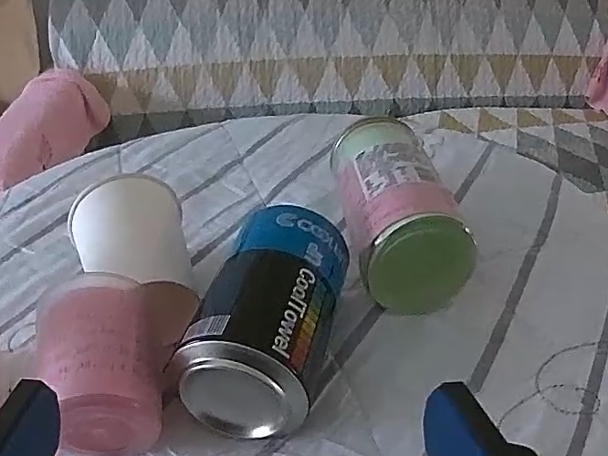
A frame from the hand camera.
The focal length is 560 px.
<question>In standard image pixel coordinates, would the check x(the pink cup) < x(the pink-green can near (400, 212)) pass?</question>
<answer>Yes.</answer>
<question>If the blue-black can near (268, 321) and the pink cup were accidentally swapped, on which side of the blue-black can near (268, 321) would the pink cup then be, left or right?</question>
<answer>Right.</answer>
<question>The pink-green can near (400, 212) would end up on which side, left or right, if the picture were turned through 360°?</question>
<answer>Right.</answer>
